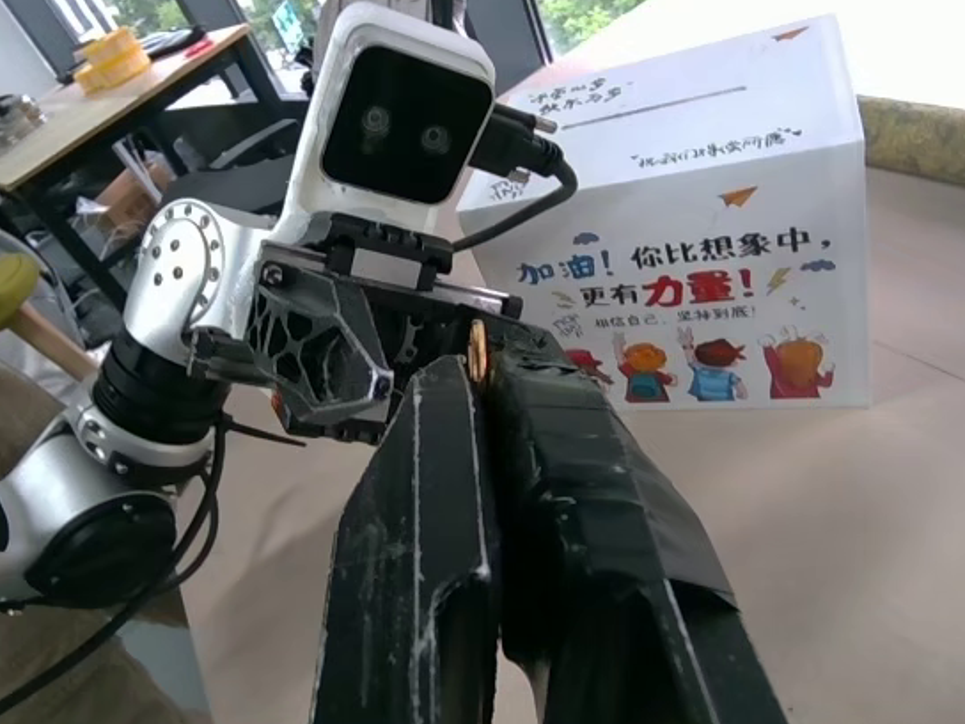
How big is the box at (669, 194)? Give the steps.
Real size ≈ 17.6 cm
Edges: (667, 55), (673, 408)
Size in pixels = √((673 − 667)² + (408 − 55)²) = 353 px
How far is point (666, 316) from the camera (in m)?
0.32
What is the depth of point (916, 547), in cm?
27.3
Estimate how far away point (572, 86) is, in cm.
36.5
